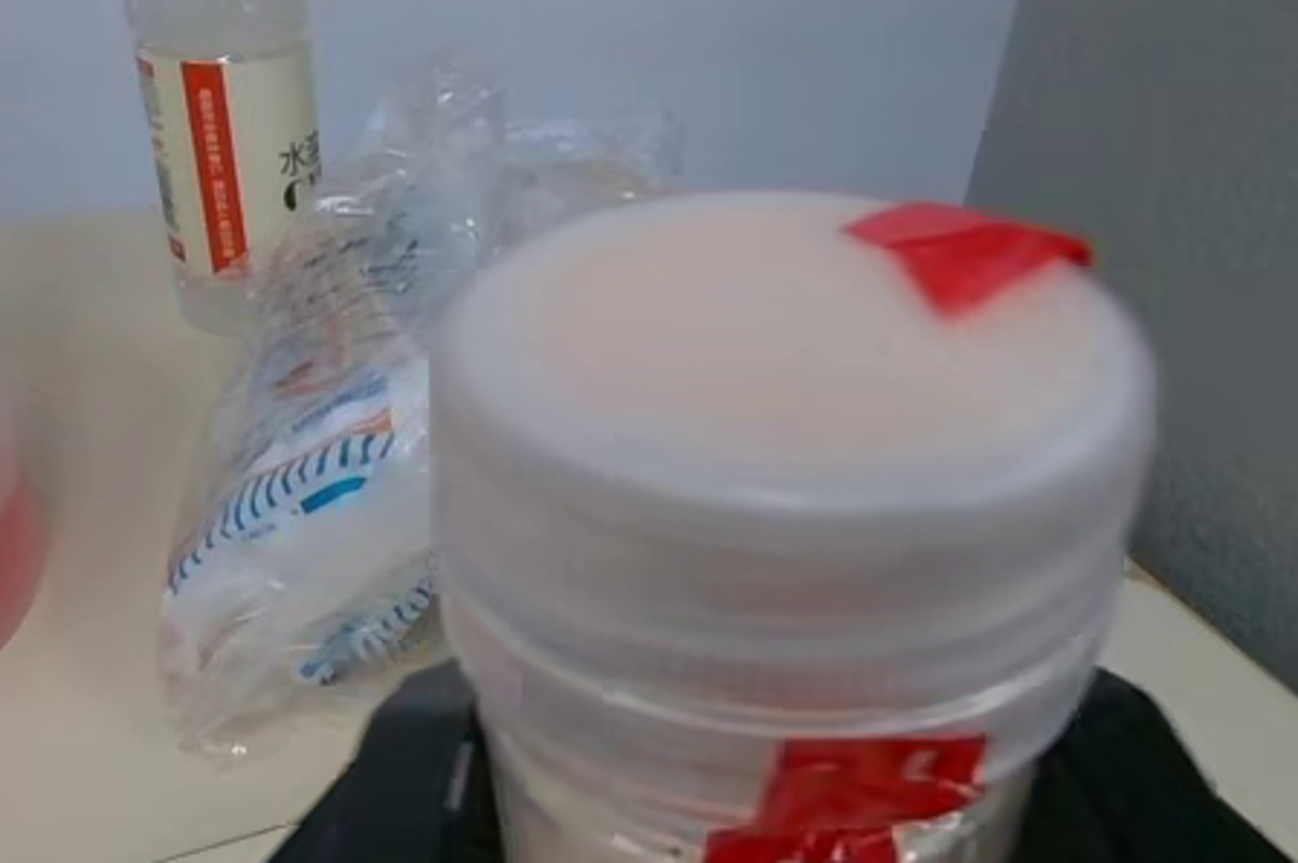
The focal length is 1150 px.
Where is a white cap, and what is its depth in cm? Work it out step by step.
Position in the image: (919, 580)
Edge pixels: (433, 439), (1141, 489)
Apparent size = sqrt((1141 - 433)^2 + (489 - 439)^2) = 710 px
True size: about 3.6 cm
Depth = focal length * true size / apparent size = 1150 * 3.6 / 710 = 5.8 cm
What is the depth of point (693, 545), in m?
0.053
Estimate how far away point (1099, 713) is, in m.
0.071
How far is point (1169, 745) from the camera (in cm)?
6.9
